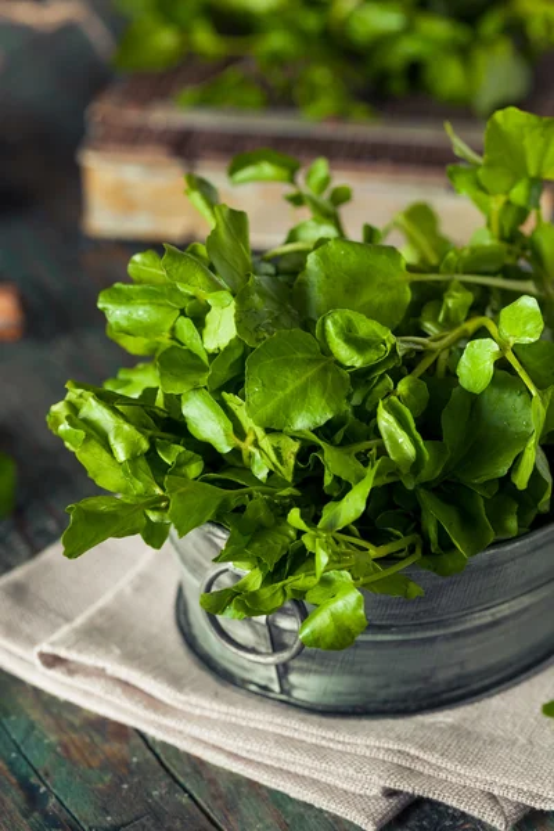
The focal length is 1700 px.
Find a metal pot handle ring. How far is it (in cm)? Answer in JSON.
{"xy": [245, 650], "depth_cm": 53.3}
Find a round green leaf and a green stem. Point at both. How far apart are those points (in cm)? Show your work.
Round green leaf: at (355, 281), depth ≈ 50.7 cm
Green stem: at (479, 281), depth ≈ 54.1 cm
Difference across the image ≈ 4.1 cm
Depth difference = 54.1 - 50.7 = 3.4 cm
Total distance = √(difference across the image² + depth difference²) = √(4.1² + 3.4²) = 5.3 cm
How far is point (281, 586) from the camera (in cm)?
48.4
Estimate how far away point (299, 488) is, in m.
0.503
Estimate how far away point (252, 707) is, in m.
0.542
